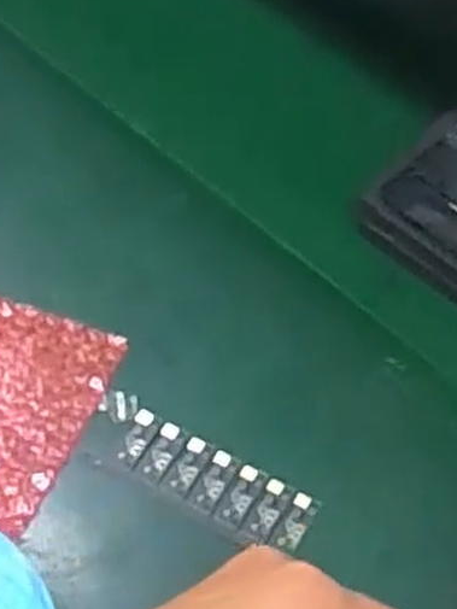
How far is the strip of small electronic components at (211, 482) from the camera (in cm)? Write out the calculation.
Opposite edges: (105, 410), (311, 521)
Real size ≈ 9.1 cm
Size in pixels = √((311 - 105)² + (521 - 410)²) = 234 px
Focal length ≈ 900 px
Depth = focal length × real size / size in pixels = 900 × 9.1 / 234 = 35.0 cm
